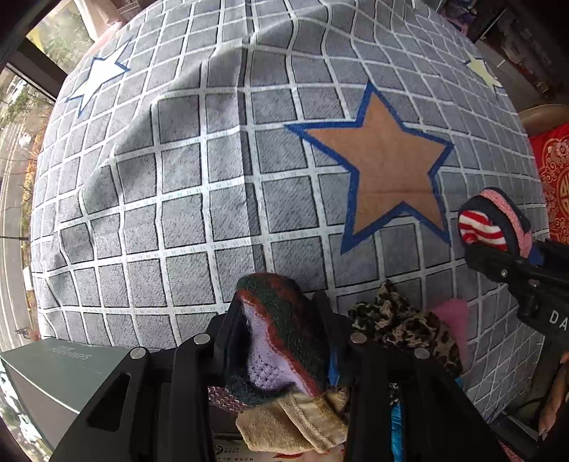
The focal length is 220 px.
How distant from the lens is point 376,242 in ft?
0.470

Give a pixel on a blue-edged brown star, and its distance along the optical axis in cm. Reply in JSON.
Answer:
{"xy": [384, 170], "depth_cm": 14.6}

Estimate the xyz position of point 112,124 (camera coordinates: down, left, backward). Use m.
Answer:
(-0.114, 0.162, -0.142)

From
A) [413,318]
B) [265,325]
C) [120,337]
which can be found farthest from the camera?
[120,337]

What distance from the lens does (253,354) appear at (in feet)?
0.278

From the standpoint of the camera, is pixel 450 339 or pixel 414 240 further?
pixel 414 240

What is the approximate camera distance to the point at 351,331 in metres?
0.084

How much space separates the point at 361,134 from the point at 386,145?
2.2cm

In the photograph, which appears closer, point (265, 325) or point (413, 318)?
point (265, 325)

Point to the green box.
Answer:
[53,376]

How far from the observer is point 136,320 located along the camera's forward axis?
14.0 cm

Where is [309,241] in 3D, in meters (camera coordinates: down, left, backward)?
(-0.001, -0.020, -0.144)

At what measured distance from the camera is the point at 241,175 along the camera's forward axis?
0.143 metres

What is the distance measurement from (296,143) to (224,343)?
135mm

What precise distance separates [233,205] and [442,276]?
174 mm

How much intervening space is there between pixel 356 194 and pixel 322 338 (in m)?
0.102

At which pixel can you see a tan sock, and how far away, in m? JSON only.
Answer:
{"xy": [294, 423], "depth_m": 0.100}

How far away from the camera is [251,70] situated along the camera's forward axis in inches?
5.48

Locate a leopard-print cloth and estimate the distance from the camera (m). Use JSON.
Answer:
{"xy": [398, 320], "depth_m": 0.116}

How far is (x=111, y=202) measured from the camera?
0.455 ft

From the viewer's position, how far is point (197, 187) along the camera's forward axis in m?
0.144
